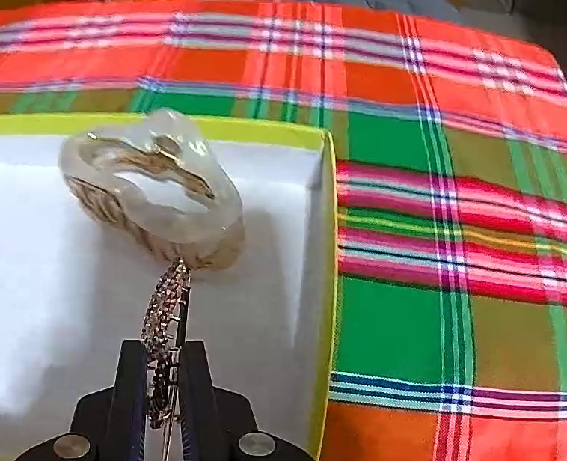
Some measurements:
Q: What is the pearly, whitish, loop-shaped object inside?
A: The pearly, whitish, loop-shaped object is in the white box with yellow-green edges.
Q: For the log: distance between the spot at 63,227 and the plaid-covered worktop at 498,278? A rough figure will do.
A: 20 centimeters.
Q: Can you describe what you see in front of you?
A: My black gripper is holding a sparkly hair clip or brooch over a white box with yellow-green edges, which also contains a pearly claw-like hair clip and sits on a colourful plaid cloth.
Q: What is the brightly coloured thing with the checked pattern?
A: A plaid cloth
Q: How far apart, point to point, are the spot at 412,416 and the sparkly brooch at 167,319? A rough figure will do.
A: 10 centimeters.
Q: From where this photo was taken, how far away is the sparkly brooch at 167,319? A rough figure will do.
A: 13 centimeters.
